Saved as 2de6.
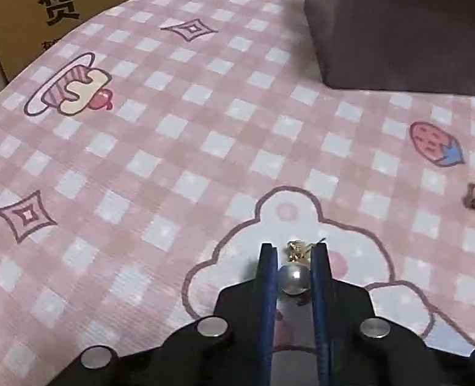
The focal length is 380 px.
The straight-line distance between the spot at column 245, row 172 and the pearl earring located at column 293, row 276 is 50 mm.
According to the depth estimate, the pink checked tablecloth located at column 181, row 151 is 165 mm from the camera.
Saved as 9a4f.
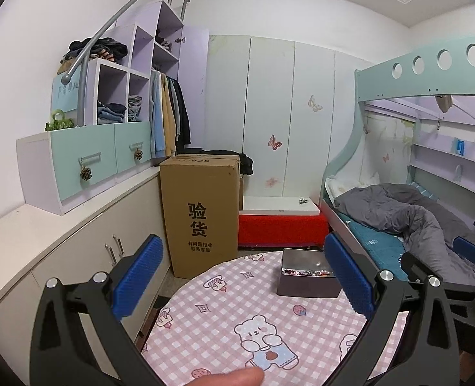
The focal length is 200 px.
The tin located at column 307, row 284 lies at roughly 362 mm from the camera.
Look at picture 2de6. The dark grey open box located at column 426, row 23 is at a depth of 150 mm.
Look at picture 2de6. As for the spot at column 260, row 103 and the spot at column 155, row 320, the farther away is the spot at column 260, row 103.
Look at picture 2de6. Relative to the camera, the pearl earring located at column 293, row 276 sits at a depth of 130 mm.
